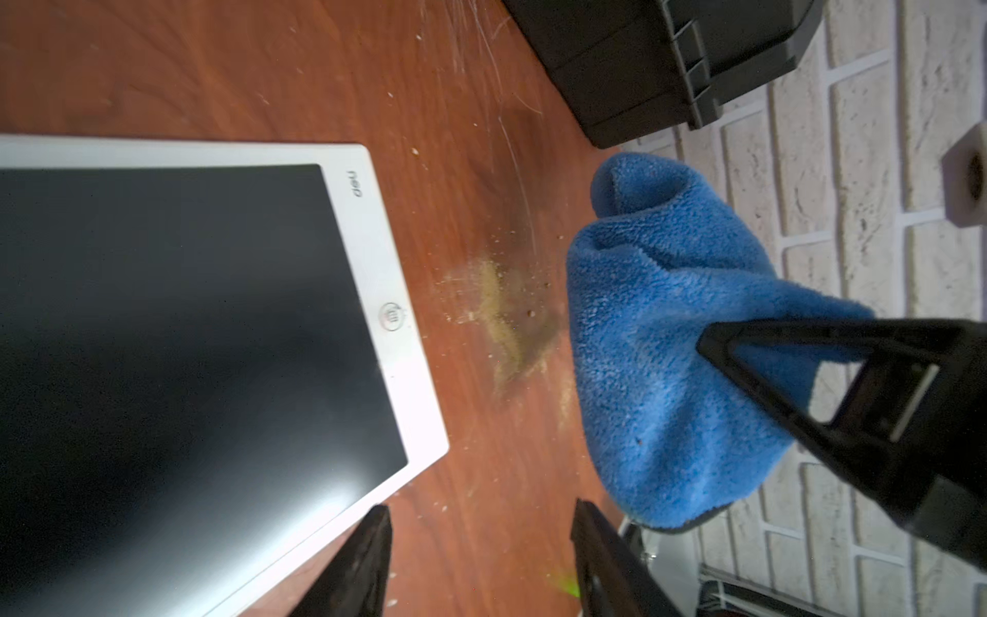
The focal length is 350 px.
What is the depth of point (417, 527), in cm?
18.4
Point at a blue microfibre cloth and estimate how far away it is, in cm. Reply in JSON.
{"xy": [670, 268], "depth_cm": 17.1}
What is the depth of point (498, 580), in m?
0.229
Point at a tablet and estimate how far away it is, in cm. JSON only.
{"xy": [221, 405], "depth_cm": 12.3}
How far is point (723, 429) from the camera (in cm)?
16.2
